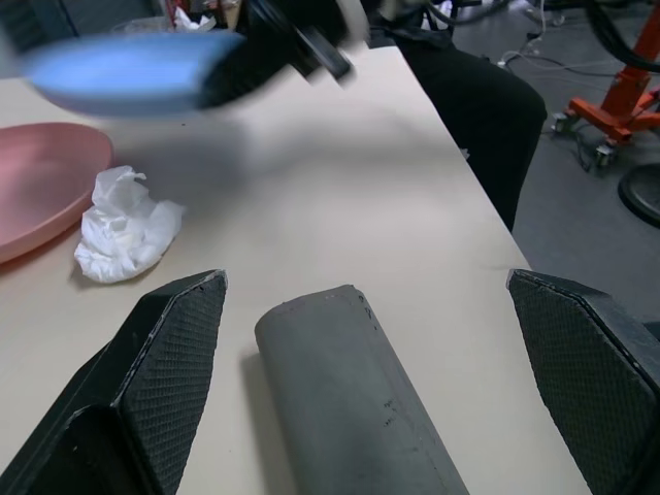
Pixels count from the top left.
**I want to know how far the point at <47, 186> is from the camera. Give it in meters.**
It's roughly 0.343 m from the lens.

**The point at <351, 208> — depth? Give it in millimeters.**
About 296 mm from the camera.

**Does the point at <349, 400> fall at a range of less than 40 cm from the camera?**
Yep

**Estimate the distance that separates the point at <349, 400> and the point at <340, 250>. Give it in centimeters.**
Straight line: 12.1 cm.

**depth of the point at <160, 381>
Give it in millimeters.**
Approximately 66 mm.

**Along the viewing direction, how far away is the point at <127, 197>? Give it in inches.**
The point at <127, 197> sits about 11.2 in away.

